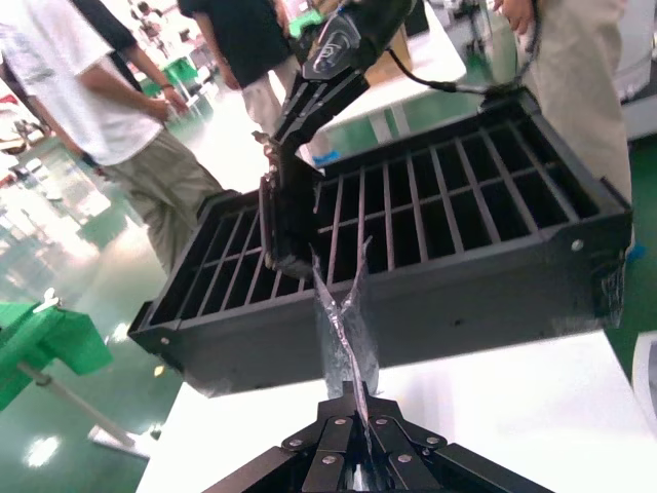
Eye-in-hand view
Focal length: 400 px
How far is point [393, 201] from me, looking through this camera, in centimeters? Point [393, 201] sits 60.3 cm from the camera.
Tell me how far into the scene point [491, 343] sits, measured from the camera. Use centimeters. The range from the camera to point [491, 343] is 47.7 cm.
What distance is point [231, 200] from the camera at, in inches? In this image, the depth of point [231, 200] is roughly 29.8 in.
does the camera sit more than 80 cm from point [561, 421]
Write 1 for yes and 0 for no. 0
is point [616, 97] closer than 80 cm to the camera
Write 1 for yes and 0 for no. 0
